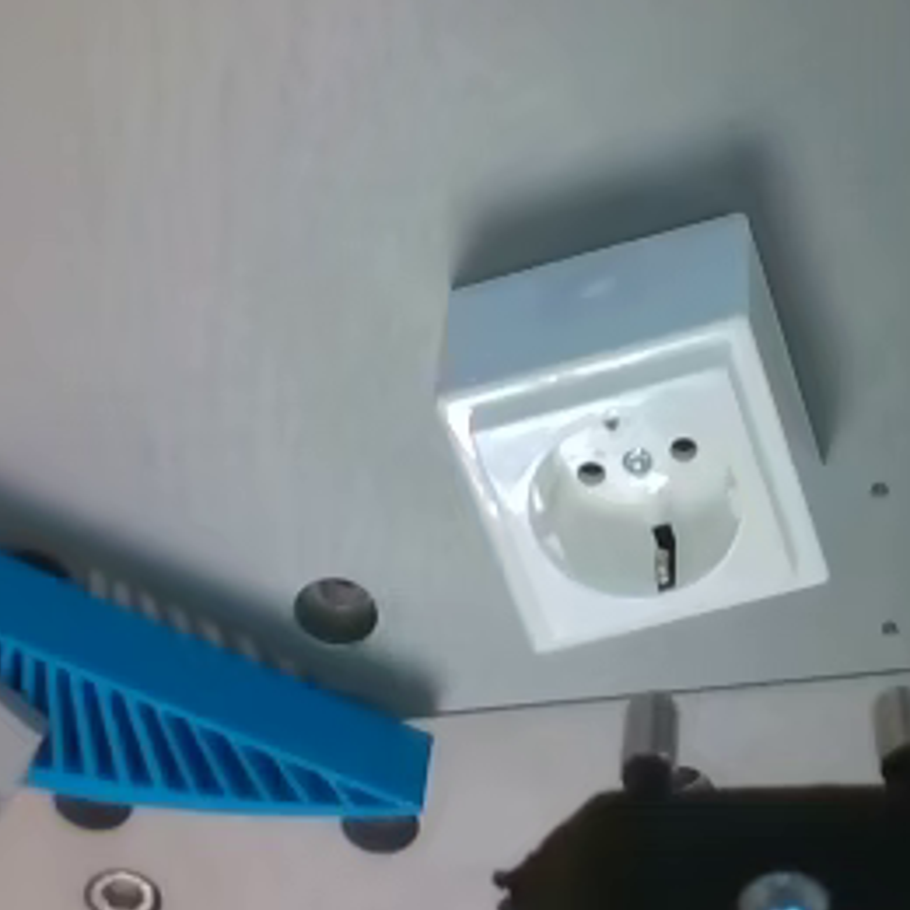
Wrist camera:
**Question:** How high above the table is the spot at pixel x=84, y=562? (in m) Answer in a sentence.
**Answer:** Measured up from the table, the spot at pixel x=84, y=562 is at 0.000 m.

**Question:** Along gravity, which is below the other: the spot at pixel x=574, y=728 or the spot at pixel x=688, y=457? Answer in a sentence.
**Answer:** The one that's lower is the spot at pixel x=574, y=728.

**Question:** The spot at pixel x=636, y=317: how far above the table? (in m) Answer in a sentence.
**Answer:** Measured up from the table, the spot at pixel x=636, y=317 is at 0.033 m.

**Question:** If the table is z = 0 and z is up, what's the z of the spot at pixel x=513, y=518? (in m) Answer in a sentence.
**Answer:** Measured up from the table, the spot at pixel x=513, y=518 is at 0.047 m.

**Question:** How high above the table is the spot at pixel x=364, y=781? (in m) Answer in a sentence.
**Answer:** Relative to the table, the height of the spot at pixel x=364, y=781 is 0.033 m.

